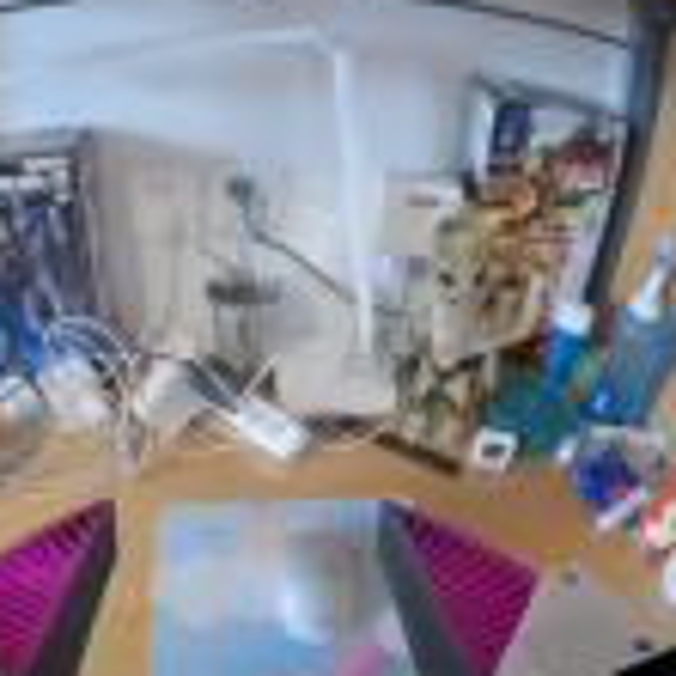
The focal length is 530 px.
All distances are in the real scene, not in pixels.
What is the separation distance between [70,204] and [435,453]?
0.469m

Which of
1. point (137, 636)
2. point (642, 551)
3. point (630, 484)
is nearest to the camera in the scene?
point (137, 636)

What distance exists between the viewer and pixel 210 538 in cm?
47.0

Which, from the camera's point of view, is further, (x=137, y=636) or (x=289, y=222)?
(x=289, y=222)

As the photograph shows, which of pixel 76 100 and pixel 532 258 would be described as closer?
pixel 76 100

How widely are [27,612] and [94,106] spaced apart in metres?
0.527

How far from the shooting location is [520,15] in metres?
0.389

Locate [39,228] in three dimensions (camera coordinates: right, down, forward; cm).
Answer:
(-29.6, -10.9, 46.7)

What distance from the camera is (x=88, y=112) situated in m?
0.478

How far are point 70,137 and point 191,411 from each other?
32.0cm

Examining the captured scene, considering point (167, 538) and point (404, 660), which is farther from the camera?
point (167, 538)

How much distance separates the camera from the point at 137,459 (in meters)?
0.532

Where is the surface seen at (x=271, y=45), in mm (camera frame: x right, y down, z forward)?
(-58, -294, 477)

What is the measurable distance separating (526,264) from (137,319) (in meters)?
0.488

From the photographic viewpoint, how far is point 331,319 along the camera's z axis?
2.269 ft

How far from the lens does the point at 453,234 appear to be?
0.535 meters

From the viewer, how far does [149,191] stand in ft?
1.779

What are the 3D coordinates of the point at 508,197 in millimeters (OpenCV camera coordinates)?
(191, -148, 550)

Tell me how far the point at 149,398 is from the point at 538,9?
607 millimetres

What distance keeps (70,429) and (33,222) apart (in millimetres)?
239

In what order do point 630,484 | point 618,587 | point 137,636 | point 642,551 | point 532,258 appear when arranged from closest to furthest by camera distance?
point 137,636 < point 618,587 < point 642,551 < point 630,484 < point 532,258

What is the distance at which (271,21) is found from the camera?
0.460m

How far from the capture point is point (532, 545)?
496 millimetres
